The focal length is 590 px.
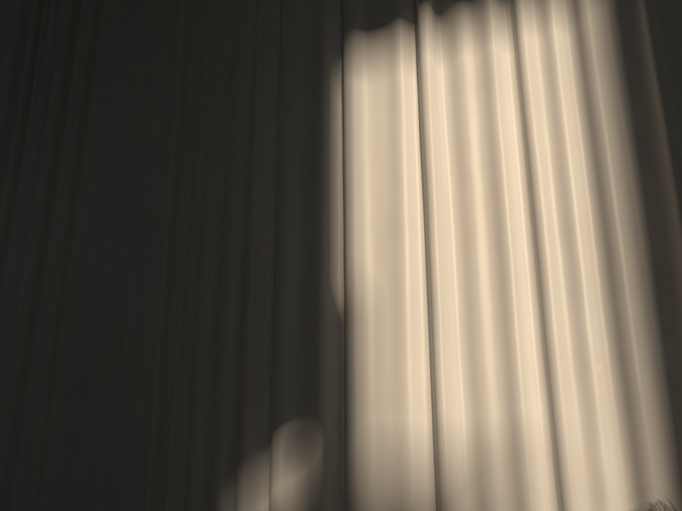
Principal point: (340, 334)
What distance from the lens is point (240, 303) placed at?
14.1 ft

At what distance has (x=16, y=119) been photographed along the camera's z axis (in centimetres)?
574

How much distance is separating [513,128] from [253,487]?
291 cm

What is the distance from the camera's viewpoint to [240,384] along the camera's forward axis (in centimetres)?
409

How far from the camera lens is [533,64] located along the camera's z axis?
12.4 feet

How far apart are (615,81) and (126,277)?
12.4 feet

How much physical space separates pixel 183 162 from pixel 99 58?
171cm

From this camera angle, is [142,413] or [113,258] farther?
[113,258]

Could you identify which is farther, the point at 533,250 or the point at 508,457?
the point at 533,250

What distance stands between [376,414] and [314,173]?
182cm

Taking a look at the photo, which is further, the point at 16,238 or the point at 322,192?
the point at 16,238

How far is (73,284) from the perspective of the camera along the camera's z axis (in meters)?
5.02

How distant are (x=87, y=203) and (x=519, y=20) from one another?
3.76 meters

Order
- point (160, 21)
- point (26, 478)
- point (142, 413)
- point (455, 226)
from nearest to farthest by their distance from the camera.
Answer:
point (455, 226) → point (142, 413) → point (26, 478) → point (160, 21)

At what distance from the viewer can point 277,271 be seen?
163 inches

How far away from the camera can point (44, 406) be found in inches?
188

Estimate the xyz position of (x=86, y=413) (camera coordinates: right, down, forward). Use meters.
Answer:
(-2.01, 0.63, 4.63)

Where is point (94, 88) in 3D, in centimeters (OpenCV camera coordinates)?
(-231, -231, 549)

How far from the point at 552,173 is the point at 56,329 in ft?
13.2

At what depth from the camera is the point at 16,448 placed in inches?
192

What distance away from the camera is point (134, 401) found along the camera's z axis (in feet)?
14.6

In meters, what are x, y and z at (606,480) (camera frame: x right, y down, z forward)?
(1.40, 0.77, 3.08)

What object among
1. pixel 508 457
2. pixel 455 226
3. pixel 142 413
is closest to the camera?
pixel 508 457
